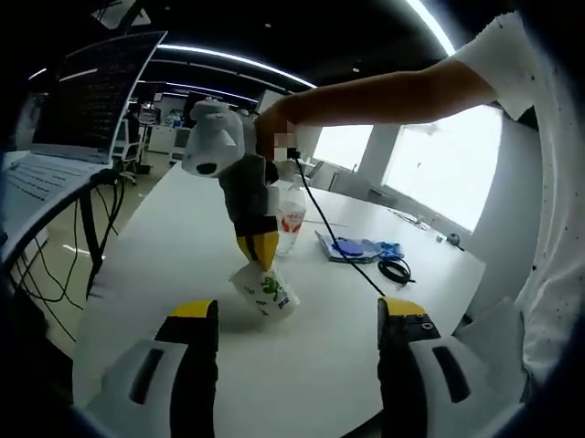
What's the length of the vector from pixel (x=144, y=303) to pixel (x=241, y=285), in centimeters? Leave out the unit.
14.6
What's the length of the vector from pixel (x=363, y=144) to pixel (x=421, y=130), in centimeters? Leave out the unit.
131.4
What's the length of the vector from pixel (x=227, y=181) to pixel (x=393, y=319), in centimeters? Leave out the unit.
21.9
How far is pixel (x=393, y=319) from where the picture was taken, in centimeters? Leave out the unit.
7.8
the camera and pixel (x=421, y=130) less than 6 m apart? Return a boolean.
True
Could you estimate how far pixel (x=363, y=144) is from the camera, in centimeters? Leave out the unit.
350.0
